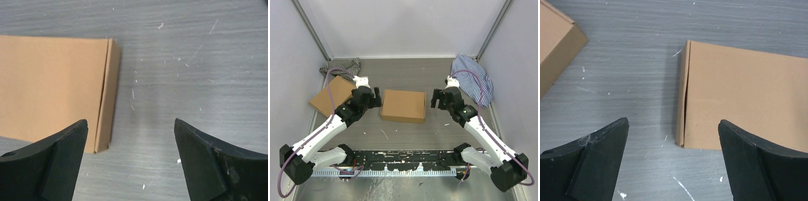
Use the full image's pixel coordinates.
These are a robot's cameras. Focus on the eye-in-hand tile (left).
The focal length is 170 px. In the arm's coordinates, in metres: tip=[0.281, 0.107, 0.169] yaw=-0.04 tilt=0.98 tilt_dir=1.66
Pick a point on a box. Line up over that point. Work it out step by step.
Box: at (50, 88)
Going straight down, the gripper lands at: (147, 120)
Gap right in the picture ≈ -0.152 m
Gap up in the picture ≈ 0.052 m
Picture right, in the arm's axes = (cos(yaw), sin(yaw)) = (cos(-0.04), sin(-0.04)) = (0.999, -0.040)
Picture up, in the arm's axes = (-sin(yaw), cos(yaw)) = (0.040, 0.999)
Move = gap right × picture right + gap up × picture up = -0.152 × (0.999, -0.040) + 0.052 × (0.040, 0.999) = (-0.150, 0.058) m
Goal = tip + move = (0.281, 0.107) + (-0.150, 0.058) = (0.131, 0.165) m
Distance to move = √((-0.150)² + 0.058²) = 0.161 m
Lined up to begin with (within 0.02 m)? 0.161 ≥ 0.02, so no
